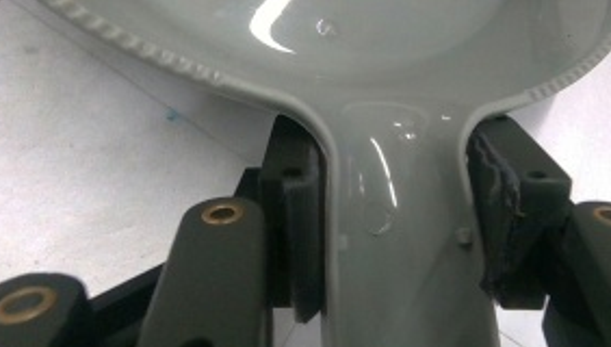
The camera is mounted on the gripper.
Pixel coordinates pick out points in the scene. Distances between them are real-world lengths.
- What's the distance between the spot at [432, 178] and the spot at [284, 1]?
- 5.7 centimetres
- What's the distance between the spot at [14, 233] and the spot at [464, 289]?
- 8.9 centimetres
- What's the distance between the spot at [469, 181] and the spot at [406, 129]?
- 1.7 centimetres
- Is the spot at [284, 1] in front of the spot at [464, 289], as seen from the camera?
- no
